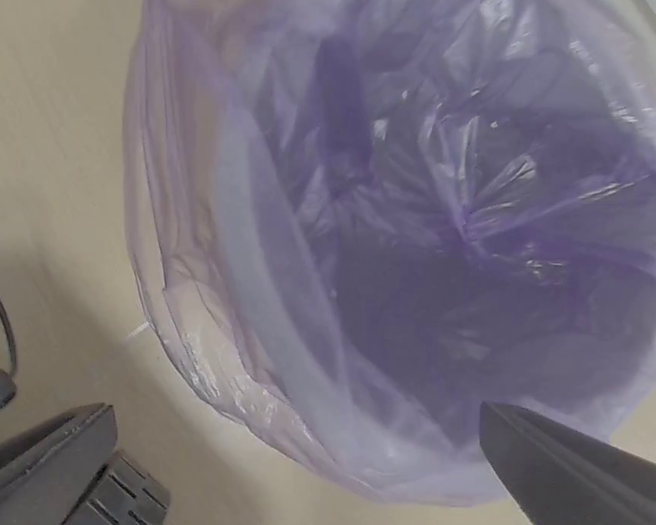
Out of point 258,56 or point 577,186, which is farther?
point 577,186

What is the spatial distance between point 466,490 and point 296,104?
15.1cm

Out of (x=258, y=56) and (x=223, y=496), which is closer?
(x=258, y=56)

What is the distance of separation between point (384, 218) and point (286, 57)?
14.4cm

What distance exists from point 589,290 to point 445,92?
0.135 metres

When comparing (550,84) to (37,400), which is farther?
(37,400)

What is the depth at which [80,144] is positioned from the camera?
0.308 metres

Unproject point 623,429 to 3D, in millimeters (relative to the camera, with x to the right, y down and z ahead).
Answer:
(419, 243, 478)

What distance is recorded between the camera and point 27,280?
0.288m

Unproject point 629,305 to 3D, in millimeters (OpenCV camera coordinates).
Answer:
(153, 25, 176)

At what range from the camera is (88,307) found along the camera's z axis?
0.303 meters

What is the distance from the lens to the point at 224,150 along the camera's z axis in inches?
4.27

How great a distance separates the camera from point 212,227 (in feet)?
0.367

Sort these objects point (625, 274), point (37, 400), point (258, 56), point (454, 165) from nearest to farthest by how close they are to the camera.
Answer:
point (258, 56) → point (625, 274) → point (454, 165) → point (37, 400)

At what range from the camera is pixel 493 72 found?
0.642 ft

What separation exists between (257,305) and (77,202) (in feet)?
0.947

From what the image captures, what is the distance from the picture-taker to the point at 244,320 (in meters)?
0.110

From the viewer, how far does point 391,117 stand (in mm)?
218

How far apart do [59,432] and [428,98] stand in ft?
0.735

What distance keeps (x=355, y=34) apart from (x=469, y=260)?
156 mm

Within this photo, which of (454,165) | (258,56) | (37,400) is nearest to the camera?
(258,56)

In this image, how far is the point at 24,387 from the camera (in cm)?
28.1

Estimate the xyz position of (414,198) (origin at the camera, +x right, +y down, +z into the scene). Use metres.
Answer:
(0.055, -0.039, 0.245)
